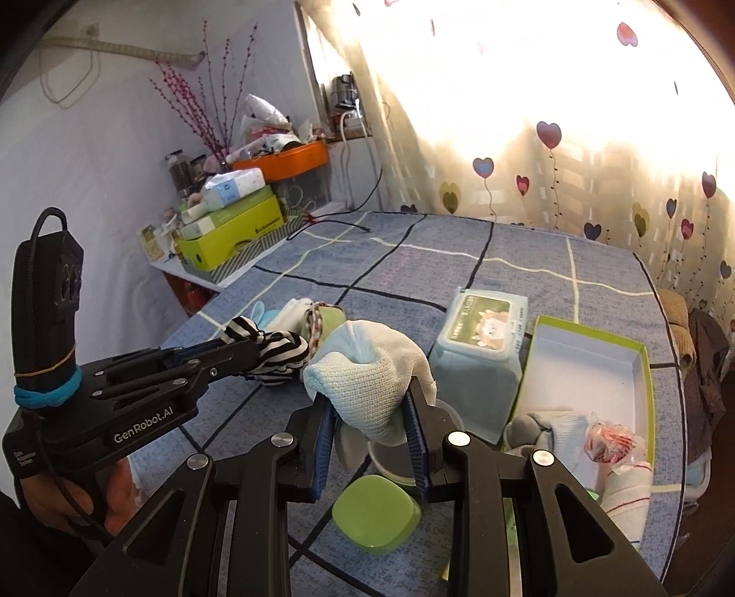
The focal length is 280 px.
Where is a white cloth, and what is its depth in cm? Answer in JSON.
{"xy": [363, 368], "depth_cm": 10.7}
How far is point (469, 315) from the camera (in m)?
0.253
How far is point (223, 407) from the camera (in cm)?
30.0
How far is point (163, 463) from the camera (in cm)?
23.7
